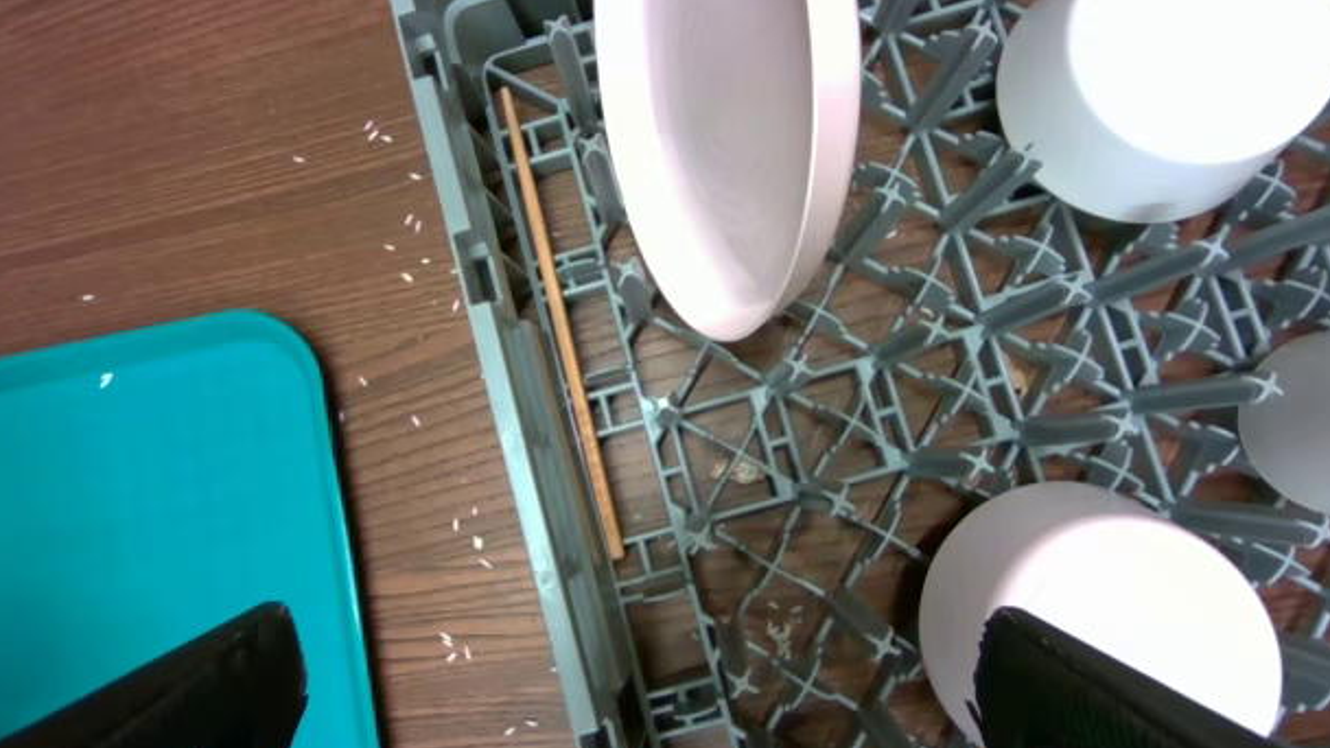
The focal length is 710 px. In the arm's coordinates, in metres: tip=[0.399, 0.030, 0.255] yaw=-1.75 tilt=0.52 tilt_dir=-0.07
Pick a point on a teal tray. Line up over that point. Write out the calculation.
Teal tray: pixel (145, 517)
Going straight down, the gripper lands at: (671, 505)
Gap right in the image ≈ -0.278 m
Gap up in the image ≈ -0.012 m
Image right, in the arm's axes = (cos(yaw), sin(yaw)) = (cos(-1.75), sin(-1.75)) = (-0.178, -0.984)
Image up, in the arm's axes = (-sin(yaw), cos(yaw)) = (0.984, -0.178)
Move = gap right · image right + gap up · image up = -0.278 · (-0.178, -0.984) + (-0.012) · (0.984, -0.178) = (0.038, 0.276) m
New position = tip + move = (0.399, 0.030) + (0.038, 0.276) = (0.437, 0.306) m
Length of the move = √(0.038² + 0.276²) = 0.279 m
Already lined up (within 0.02 m)? 0.279 ≥ 0.02, so no
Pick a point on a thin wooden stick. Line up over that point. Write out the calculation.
Thin wooden stick: pixel (508, 106)
Going straight down, the gripper lands at: (671, 505)
Gap right in the image ≈ -0.083 m
Gap up in the image ≈ 0.198 m
Image right, in the arm's axes = (cos(yaw), sin(yaw)) = (cos(-1.75), sin(-1.75)) = (-0.178, -0.984)
Image up, in the arm's axes = (-sin(yaw), cos(yaw)) = (0.984, -0.178)
Move = gap right · image right + gap up · image up = -0.083 · (-0.178, -0.984) + 0.198 · (0.984, -0.178) = (0.210, 0.046) m
New position = tip + move = (0.399, 0.030) + (0.210, 0.046) = (0.609, 0.076) m
Length of the move = √(0.210² + 0.046²) = 0.215 m
Already lined up (within 0.02 m)? 0.215 ≥ 0.02, so no
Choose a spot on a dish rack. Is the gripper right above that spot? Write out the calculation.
Dish rack: pixel (1020, 342)
Going straight down, the gripper lands at: (671, 505)
Gap right in the image ≈ 0.163 m
Gap up in the image ≈ 0.077 m
Image right, in the arm's axes = (cos(yaw), sin(yaw)) = (cos(-1.75), sin(-1.75)) = (-0.178, -0.984)
Image up, in the arm's axes = (-sin(yaw), cos(yaw)) = (0.984, -0.178)
Move = gap right · image right + gap up · image up = 0.163 · (-0.178, -0.984) + 0.077 · (0.984, -0.178) = (0.047, -0.174) m
New position = tip + move = (0.399, 0.030) + (0.047, -0.174) = (0.446, -0.144) m
Length of the move = √(0.047² + (-0.174)²) = 0.180 m
Lined up (within 0.02 m)? 0.180 ≥ 0.02, so no
